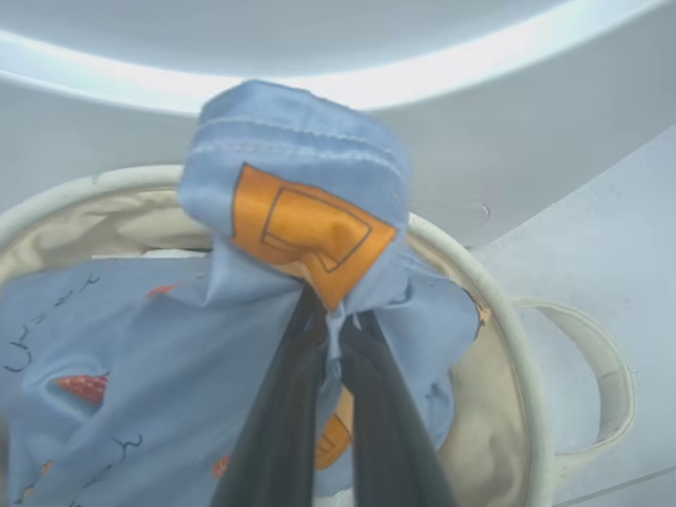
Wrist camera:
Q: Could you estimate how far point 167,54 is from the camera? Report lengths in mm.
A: 170
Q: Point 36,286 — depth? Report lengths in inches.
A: 7.2
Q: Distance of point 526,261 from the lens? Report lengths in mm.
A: 486
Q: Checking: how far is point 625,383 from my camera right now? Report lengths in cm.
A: 24.3
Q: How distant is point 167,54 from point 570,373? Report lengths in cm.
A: 52.2
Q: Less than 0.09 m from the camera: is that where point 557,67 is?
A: No
